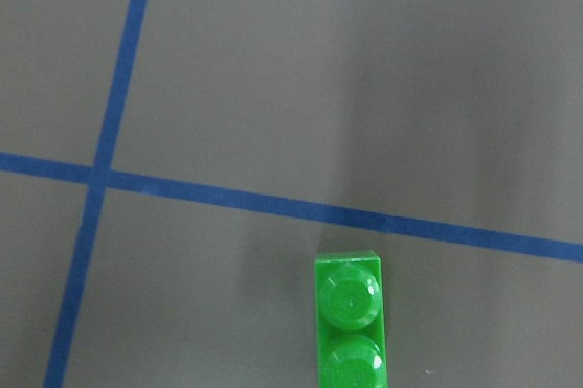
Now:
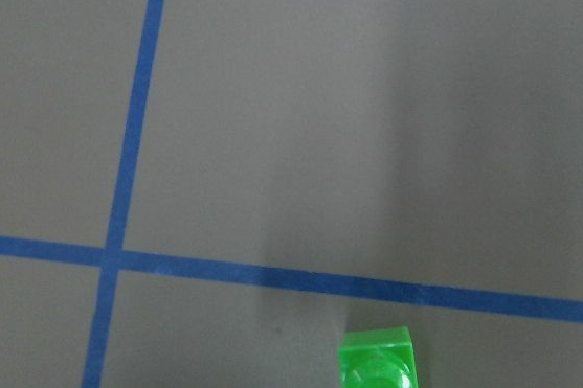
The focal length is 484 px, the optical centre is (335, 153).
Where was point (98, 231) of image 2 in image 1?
[87, 151]
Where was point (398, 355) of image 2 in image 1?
[367, 267]
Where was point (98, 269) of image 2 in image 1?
[86, 186]
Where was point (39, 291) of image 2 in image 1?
[25, 203]
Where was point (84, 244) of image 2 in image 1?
[72, 161]
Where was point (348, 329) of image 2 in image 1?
[320, 250]
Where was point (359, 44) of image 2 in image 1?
out of view
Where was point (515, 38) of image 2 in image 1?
[487, 2]
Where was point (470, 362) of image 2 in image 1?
[426, 283]
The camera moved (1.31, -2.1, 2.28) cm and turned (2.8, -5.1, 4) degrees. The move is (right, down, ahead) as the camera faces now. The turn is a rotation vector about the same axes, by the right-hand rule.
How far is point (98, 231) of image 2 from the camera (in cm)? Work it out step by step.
Match in image 1: (87, 151)
Lens distortion: small
With the camera's turn undone = (87, 151) rotated by (-2.8, 5.1, -4) degrees = (140, 189)
Disparity in x = 140 − 98 = 42 px
Pixels from centre = 140 − 335 = -195 px
Depth = (focal length × move right − pixels from centre × move ahead) / disparity = (484 × 1.31 − (-195) × 2.28) / 42 = (634.04 − (-444.6)) / 42 = 1078.64 / 42 = 25.7 cm
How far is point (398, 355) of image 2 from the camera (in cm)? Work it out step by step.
Match in image 1: (367, 267)
Lens distortion: small
With the camera's turn undone = (367, 267) rotated by (-2.8, 5.1, -4) degrees = (420, 290)
Disparity in y = 290 − 355 = -65 px
Pixels from centre = 290 − 153 = 137 px
Depth = (focal length × move down − pixels from centre × move ahead) / disparity = (484 × (-2.1) − 137 × 2.28) / (-65) = (-1016.4 − 312.36) / (-65) = -1328.76 / (-65) = 20.4 cm
